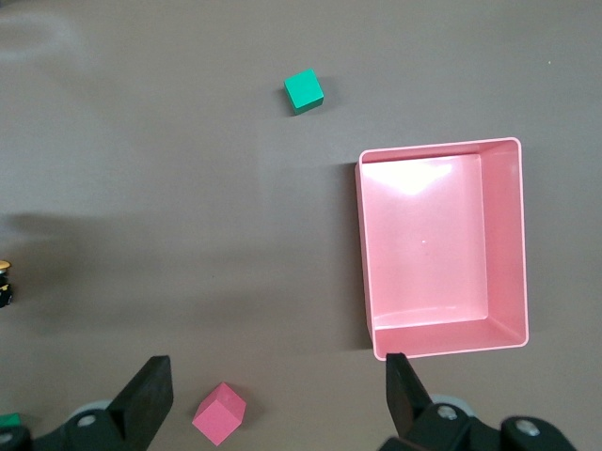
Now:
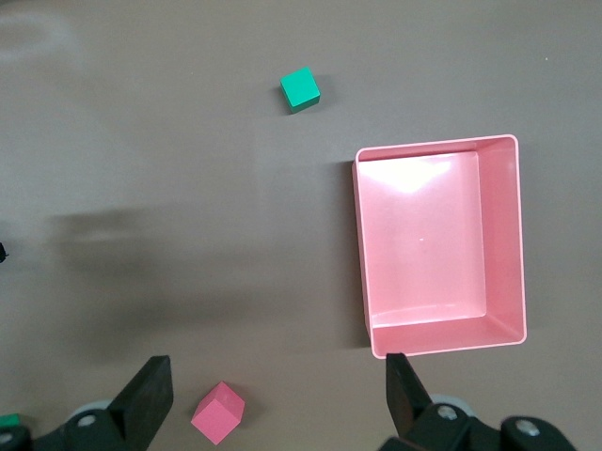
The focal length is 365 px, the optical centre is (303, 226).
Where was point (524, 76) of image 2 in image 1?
[527, 79]
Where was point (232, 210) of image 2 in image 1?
[235, 211]
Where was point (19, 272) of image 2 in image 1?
[21, 272]
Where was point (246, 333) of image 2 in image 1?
[248, 333]
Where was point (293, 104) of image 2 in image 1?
[296, 106]
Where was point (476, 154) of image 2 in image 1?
[479, 157]
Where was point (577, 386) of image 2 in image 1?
[578, 390]
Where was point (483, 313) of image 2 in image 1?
[485, 315]
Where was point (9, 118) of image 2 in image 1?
[14, 118]
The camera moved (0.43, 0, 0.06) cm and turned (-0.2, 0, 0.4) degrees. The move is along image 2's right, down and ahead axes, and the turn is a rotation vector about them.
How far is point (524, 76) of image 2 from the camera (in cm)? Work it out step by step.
Same point in image 1: (527, 79)
Lens distortion: small
With the camera's turn undone = (527, 79) rotated by (0.2, 0, -0.4) degrees = (526, 76)
Shift in x = 526 - 524 = 2 px, too small to triangulate
Depth by eye ~ 61.3 cm
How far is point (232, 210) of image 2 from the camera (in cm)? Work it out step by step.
Same point in image 1: (235, 211)
Lens distortion: small
With the camera's turn undone = (235, 211) rotated by (0.2, 0, -0.4) degrees = (235, 210)
Shift in x = 235 - 232 = 3 px, too small to triangulate
Depth by eye ~ 63.0 cm
